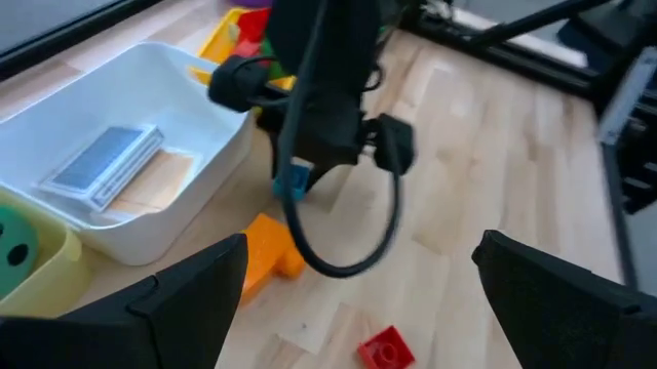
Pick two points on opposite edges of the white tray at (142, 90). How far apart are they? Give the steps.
Physical span ≈ 15.3 cm
Edge pixels: (63, 87), (204, 203)
Span in the image = √((204 - 63)² + (203 - 87)²) = 183 px
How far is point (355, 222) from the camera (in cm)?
34.6
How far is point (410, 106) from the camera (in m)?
0.480
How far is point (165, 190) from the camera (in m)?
0.302
